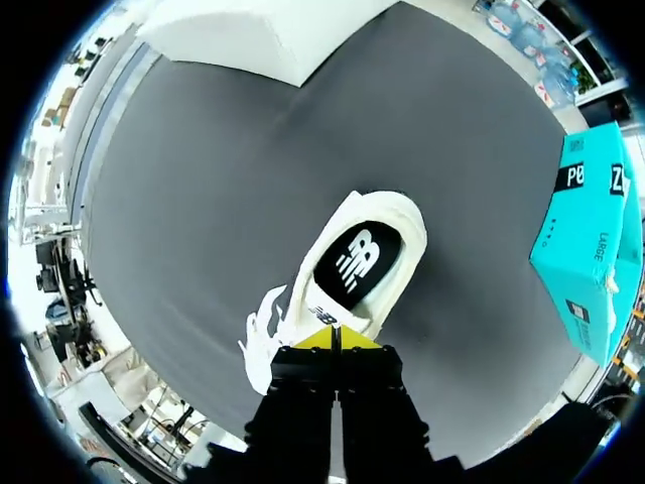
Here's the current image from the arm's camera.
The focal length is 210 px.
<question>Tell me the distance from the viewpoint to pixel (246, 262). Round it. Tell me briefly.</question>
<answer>It's roughly 0.25 m from the lens.</answer>
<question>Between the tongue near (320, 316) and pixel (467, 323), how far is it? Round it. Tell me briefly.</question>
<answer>The distance is about 0.22 m.</answer>
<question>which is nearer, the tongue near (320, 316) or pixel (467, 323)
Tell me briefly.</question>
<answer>Going with the tongue near (320, 316).</answer>
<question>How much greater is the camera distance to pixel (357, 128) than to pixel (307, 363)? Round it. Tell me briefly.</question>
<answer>Around 0.15 m deeper.</answer>
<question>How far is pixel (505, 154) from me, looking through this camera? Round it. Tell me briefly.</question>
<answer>Maybe 0.20 m.</answer>
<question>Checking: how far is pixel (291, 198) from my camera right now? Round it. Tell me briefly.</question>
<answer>Roughly 0.23 m.</answer>
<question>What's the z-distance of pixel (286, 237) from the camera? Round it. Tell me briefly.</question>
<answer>Estimated at 0.24 m.</answer>
